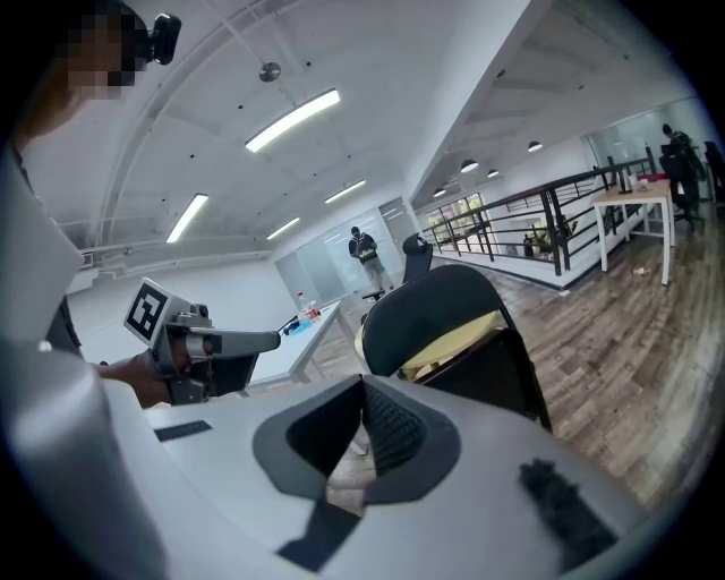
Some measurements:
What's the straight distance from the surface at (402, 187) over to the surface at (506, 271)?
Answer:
4.31 meters
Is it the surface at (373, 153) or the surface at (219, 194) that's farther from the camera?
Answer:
the surface at (373, 153)
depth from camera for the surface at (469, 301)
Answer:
0.46 meters
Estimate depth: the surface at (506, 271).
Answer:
1.94 meters
